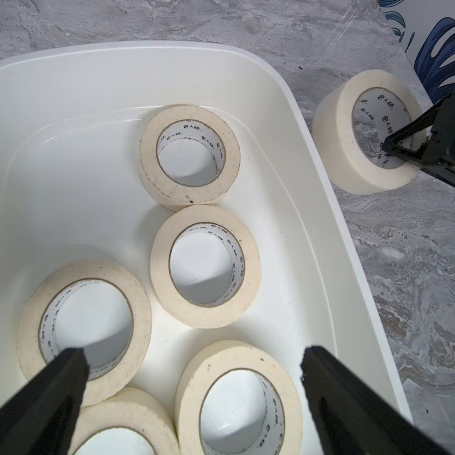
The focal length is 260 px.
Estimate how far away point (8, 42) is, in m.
0.335
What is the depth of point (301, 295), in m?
0.300
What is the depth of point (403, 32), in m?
0.515
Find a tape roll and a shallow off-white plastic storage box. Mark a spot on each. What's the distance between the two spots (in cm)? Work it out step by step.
Tape roll: pixel (371, 107), depth ≈ 33.0 cm
Shallow off-white plastic storage box: pixel (42, 199), depth ≈ 28.8 cm
Difference across the image ≈ 41.1 cm
Depth difference = 33.0 - 28.8 = 4.2 cm
Distance = sqrt(difference across the image^2 + depth difference^2) = sqrt(41.1^2 + 4.2^2) = 41.3 cm
